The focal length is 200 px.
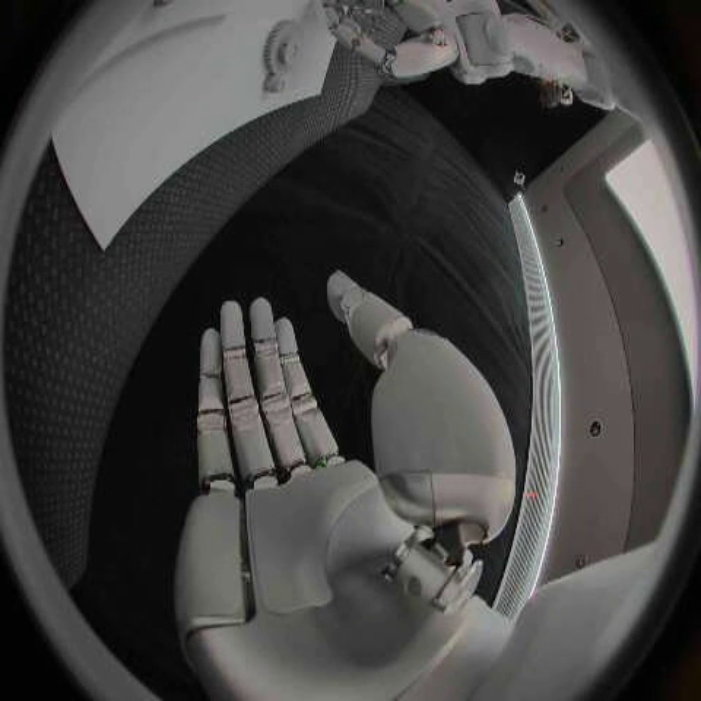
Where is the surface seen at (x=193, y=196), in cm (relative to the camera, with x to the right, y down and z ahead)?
(-17.3, -14.0, 15.6)

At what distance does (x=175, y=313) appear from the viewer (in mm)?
209

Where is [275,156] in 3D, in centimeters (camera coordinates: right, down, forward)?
(-12.1, -26.9, 26.5)

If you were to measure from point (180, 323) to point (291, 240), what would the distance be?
7.75 inches

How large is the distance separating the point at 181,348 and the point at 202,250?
119mm

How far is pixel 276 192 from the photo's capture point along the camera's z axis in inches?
11.72

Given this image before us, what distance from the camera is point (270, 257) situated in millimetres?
275

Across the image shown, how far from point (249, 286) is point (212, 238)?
0.303 ft

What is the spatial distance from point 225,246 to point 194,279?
6.3 centimetres

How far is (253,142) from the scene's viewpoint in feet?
0.637

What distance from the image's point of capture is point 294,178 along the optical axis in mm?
315

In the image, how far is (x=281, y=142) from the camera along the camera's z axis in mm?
251

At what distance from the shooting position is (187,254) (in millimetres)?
200

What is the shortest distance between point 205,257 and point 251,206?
0.107 m

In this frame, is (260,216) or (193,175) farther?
(260,216)

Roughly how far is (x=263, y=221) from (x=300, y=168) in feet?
0.448

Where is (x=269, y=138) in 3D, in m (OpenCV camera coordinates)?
(-0.115, -0.258, 0.217)

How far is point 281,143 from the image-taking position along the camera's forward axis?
25.4cm

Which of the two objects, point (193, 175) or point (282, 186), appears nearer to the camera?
point (193, 175)

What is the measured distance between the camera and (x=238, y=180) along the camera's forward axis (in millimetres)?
218
